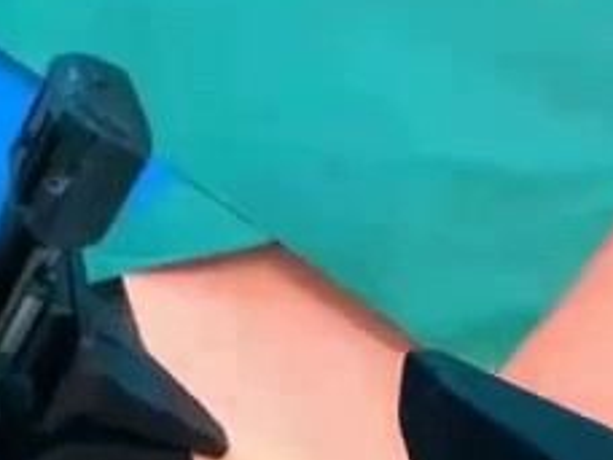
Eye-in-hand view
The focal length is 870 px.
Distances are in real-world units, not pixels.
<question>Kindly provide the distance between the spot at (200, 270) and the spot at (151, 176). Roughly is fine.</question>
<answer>Best guess: 44mm.</answer>
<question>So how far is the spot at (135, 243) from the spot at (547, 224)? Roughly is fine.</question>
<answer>The distance is about 146mm.</answer>
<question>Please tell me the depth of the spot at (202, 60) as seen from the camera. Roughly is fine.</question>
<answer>Approximately 356mm.</answer>
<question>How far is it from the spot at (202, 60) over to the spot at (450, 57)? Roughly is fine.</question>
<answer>Around 95mm, point to point.</answer>
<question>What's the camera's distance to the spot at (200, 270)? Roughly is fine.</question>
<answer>331mm or so.</answer>
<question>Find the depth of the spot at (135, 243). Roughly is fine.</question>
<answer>It's 335mm away.</answer>
